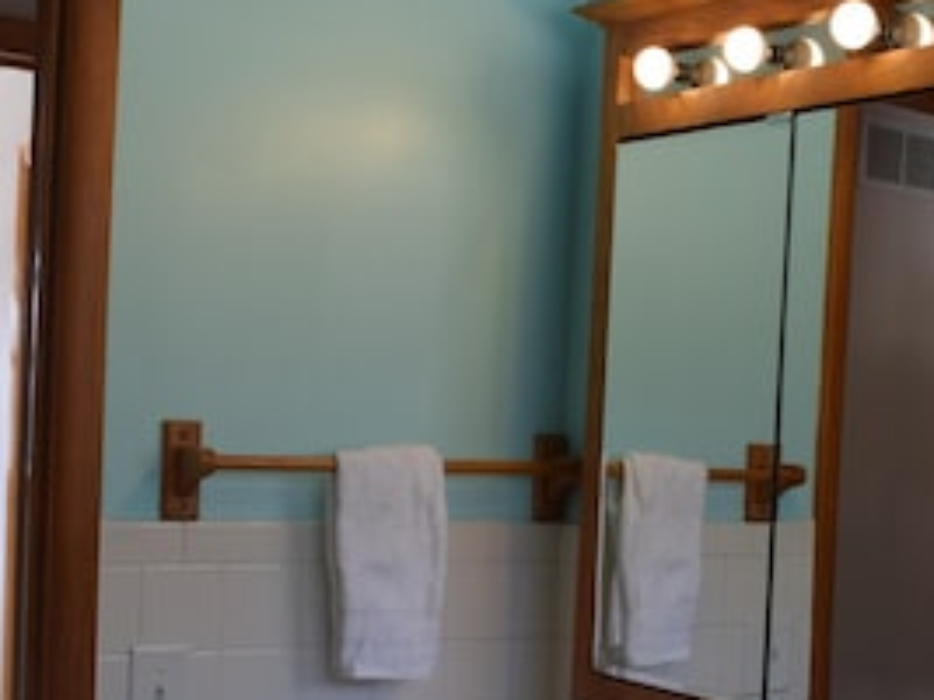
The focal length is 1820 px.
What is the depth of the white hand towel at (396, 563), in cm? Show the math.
Opposite edges: (389, 445), (389, 683)
Physical size: about 31.6 cm
Size in the image = 683 - 445 = 238 px
Depth = focal length * physical size / size in the image = 1820 * 31.6 / 238 = 241.6 cm
